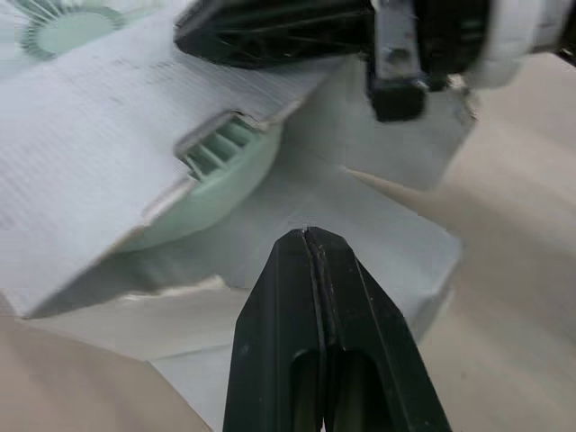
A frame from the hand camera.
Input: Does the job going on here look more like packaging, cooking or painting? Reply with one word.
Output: Packaging
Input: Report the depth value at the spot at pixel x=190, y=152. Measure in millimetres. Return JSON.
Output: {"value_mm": 121}
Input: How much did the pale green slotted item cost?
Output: Can't tell from the photo
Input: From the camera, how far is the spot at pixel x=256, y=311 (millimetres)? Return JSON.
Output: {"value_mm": 64}
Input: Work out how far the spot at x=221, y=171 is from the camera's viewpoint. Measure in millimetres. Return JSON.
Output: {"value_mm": 130}
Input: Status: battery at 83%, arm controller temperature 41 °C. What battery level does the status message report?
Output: The battery is reported at 83%.
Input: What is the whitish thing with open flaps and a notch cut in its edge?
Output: An open cardboard box
